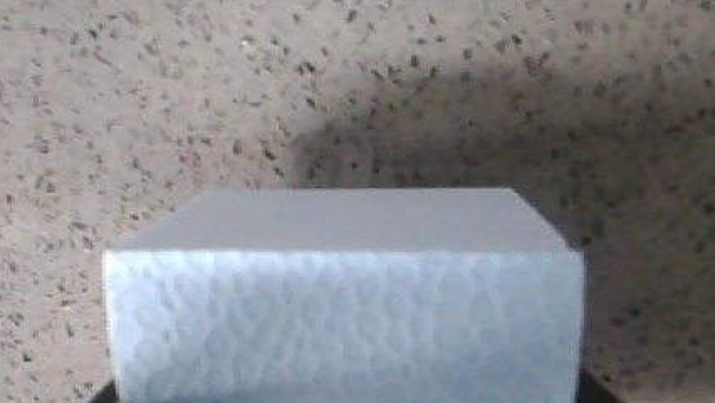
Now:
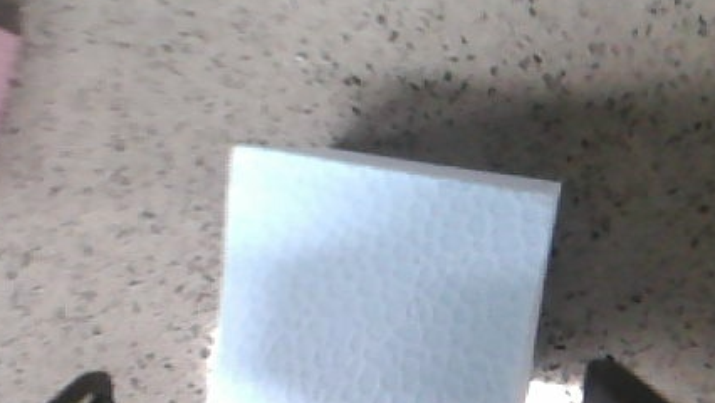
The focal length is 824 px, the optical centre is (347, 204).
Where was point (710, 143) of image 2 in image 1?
out of view
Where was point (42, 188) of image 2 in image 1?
out of view
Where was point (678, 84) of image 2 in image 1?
[679, 66]
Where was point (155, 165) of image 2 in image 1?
[85, 168]
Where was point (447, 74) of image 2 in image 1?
[413, 59]
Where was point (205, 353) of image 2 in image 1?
hidden
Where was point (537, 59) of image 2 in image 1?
[516, 40]
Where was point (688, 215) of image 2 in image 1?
[692, 216]
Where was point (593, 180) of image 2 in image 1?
[582, 178]
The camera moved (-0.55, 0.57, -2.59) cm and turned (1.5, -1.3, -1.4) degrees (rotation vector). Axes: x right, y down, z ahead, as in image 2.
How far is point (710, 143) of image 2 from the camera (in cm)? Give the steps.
In image 1: out of view, so can't triangulate
Estimated depth ≈ 18.8 cm
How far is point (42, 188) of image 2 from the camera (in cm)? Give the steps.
In image 1: out of view, so can't triangulate
Estimated depth ≈ 23.4 cm
